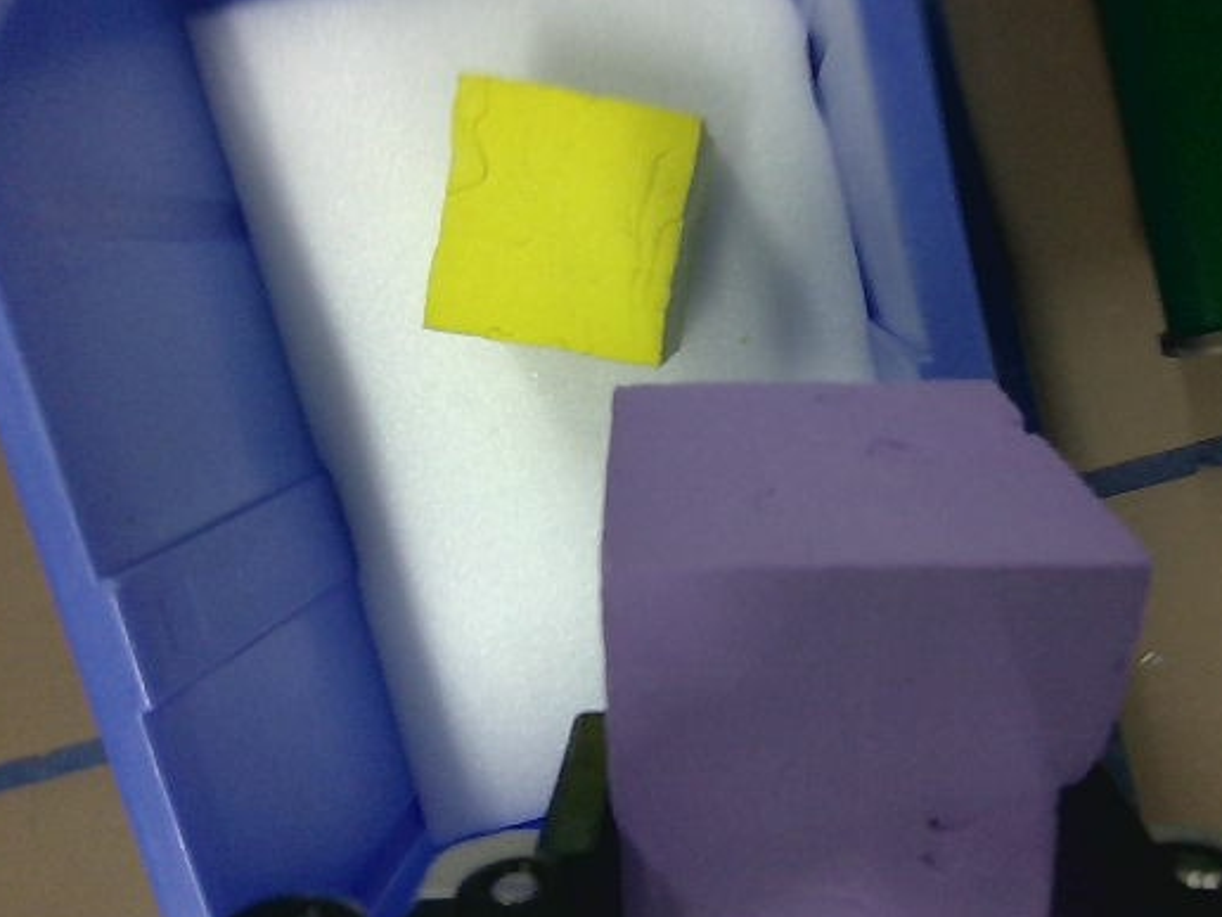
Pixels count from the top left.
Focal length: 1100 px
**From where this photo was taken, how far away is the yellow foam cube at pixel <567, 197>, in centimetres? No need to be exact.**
26 cm

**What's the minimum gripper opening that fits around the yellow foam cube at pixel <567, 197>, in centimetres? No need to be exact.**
6 cm

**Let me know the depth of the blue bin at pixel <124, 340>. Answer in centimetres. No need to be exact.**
26 cm

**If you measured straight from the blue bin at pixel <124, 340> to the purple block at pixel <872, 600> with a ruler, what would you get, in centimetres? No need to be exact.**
22 cm

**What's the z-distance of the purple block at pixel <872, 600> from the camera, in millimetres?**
115 mm

